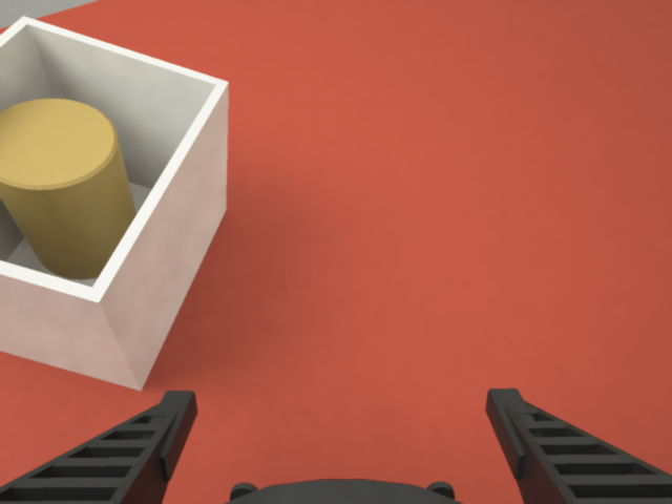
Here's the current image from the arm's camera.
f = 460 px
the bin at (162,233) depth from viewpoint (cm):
15.4
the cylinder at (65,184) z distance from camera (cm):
15.5
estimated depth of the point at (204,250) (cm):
22.2
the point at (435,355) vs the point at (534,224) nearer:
point at (435,355)
